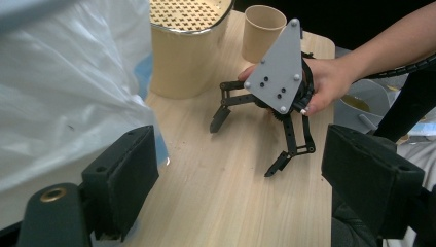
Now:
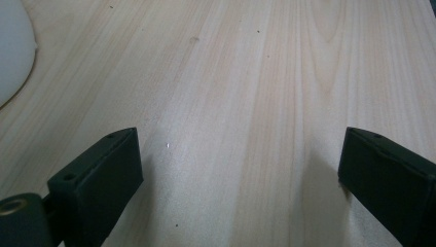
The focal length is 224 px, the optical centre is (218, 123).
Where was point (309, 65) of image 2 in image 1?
[271, 190]
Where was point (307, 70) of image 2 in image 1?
[271, 192]
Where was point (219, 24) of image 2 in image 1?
[234, 160]
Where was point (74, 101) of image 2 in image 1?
[171, 196]
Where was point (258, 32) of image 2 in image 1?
[251, 168]
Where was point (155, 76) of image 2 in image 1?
[205, 188]
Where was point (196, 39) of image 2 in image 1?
[224, 169]
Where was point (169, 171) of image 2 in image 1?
[210, 234]
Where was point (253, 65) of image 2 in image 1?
[247, 187]
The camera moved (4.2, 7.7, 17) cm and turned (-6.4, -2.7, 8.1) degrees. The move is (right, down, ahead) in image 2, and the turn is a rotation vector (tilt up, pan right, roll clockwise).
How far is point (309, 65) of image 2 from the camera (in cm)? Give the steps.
Match in image 1: (271, 190)
Lens distortion: small
Corrected for the turn = (271, 190) rotated by (6.4, 2.7, -8.1) degrees = (288, 156)
Parallax in y = 156 - 65 = 91 px
Pixels from centre = 156 - 123 = 33 px
Depth = (focal length · move down - pixels from centre · move ahead) / parallax = (224 · 7.7 - 33 · 17) / 91 = (1724.8 - 561) / 91 = 1163.8 / 91 = 12.8 cm
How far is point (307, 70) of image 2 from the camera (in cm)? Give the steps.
Match in image 1: (271, 192)
Lens distortion: small
Corrected for the turn = (271, 192) rotated by (6.4, 2.7, -8.1) degrees = (288, 158)
Parallax in y = 158 - 70 = 88 px
Pixels from centre = 158 - 123 = 35 px
Depth = (focal length · move down - pixels from centre · move ahead) / parallax = (224 · 7.7 - 35 · 17) / 88 = (1724.8 - 595) / 88 = 1129.8 / 88 = 12.8 cm
